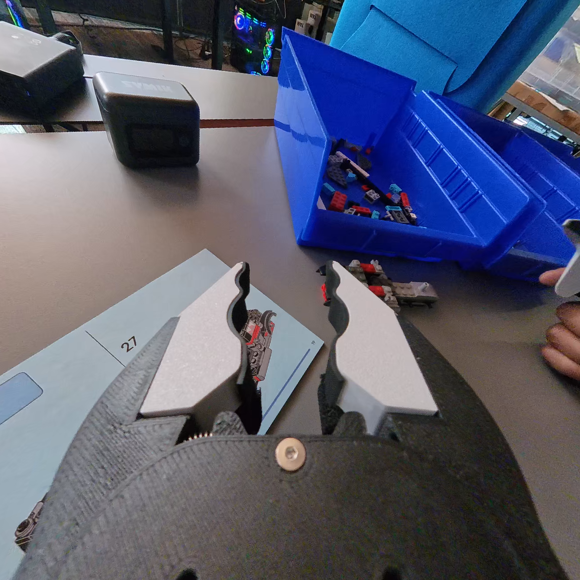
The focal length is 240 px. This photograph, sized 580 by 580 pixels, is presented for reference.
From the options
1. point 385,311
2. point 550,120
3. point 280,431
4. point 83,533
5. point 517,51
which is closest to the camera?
point 83,533

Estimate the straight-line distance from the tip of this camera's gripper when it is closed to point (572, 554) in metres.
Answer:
0.267

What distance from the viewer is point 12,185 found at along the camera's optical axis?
184mm

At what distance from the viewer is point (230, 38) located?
2.753 m

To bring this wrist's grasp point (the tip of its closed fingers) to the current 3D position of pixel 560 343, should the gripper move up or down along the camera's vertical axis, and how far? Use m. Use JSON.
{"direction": "down", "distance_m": 0.068}

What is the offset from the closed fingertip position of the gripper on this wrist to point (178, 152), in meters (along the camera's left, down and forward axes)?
(0.110, -0.120, 0.087)

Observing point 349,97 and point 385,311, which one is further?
point 349,97

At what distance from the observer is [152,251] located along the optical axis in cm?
19.0

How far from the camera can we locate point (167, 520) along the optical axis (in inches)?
1.65

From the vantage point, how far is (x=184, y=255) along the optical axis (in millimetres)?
197

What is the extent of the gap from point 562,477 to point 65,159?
1.603 ft

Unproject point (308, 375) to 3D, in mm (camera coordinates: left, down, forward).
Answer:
(-13, 61, 174)

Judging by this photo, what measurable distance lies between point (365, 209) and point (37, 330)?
0.316m

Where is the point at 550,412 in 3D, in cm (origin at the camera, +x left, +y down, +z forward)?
(-24.2, 11.3, 22.5)

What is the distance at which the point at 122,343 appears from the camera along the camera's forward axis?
14.8 cm

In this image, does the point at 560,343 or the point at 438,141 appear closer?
the point at 560,343

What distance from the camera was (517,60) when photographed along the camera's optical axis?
0.357 metres

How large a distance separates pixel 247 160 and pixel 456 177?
0.254 meters

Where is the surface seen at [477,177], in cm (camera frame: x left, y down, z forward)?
(-20.8, -12.5, 26.9)

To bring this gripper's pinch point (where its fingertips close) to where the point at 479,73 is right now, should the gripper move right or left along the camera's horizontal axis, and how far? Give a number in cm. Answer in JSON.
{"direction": "right", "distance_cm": 29.2}

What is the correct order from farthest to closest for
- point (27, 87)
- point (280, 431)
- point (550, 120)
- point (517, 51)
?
1. point (550, 120)
2. point (517, 51)
3. point (27, 87)
4. point (280, 431)

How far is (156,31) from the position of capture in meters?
2.674

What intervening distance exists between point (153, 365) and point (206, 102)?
0.410 meters

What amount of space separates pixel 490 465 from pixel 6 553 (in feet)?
0.561

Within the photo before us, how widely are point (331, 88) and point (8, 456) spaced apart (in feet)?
1.588

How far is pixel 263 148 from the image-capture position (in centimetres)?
33.0

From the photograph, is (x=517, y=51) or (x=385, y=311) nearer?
(x=385, y=311)
